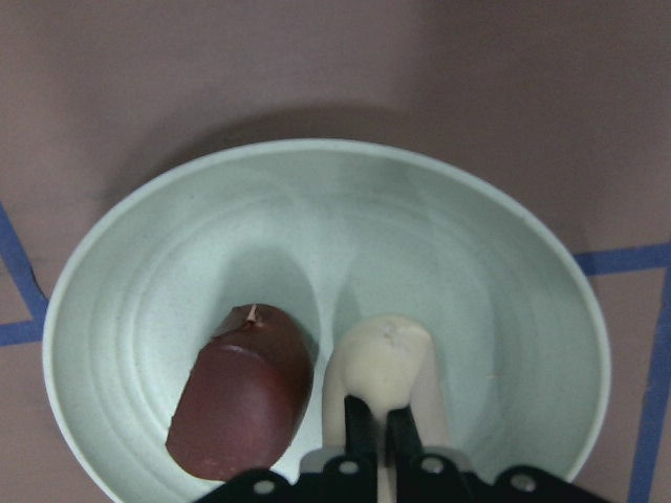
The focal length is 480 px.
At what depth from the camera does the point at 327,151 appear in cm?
13.4

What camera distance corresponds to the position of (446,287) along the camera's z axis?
17.6 centimetres

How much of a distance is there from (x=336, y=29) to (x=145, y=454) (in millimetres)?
183

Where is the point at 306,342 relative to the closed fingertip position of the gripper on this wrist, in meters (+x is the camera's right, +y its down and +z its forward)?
(-0.025, -0.023, 0.028)

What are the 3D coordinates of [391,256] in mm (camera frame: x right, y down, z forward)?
(18, 2, 172)

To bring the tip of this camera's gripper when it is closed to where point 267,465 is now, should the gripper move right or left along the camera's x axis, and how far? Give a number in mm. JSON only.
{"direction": "left", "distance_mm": 37}

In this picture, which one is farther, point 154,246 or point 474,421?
point 474,421

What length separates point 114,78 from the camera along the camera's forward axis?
0.499ft

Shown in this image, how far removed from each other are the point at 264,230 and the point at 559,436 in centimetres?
13.5

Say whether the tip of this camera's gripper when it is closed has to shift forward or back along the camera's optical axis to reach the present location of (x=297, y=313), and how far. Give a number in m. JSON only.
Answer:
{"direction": "forward", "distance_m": 0.023}

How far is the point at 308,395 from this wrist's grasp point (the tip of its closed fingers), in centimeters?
2.8

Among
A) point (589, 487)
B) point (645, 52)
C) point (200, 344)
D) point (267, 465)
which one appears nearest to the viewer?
point (645, 52)

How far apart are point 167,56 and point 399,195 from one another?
0.08 metres

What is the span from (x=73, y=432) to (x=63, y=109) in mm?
119

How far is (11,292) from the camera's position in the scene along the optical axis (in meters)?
0.19

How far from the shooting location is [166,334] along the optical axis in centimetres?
18.9

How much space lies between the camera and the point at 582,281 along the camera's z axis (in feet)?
0.48

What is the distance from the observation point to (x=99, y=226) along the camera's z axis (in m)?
0.14

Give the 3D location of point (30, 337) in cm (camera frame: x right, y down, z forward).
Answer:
(-12.6, 3.6, 19.7)

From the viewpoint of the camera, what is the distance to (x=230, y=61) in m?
0.15

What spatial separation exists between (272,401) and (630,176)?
139 millimetres

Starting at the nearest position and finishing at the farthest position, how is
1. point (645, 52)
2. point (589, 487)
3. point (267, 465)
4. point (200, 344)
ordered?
point (645, 52) < point (267, 465) < point (200, 344) < point (589, 487)

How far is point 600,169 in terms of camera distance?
0.523ft

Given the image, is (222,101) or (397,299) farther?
(397,299)

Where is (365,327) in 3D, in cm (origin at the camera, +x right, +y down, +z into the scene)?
(0.9, 2.7, 17.0)

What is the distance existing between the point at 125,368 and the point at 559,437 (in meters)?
0.17

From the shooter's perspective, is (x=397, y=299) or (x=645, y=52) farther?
(x=397, y=299)
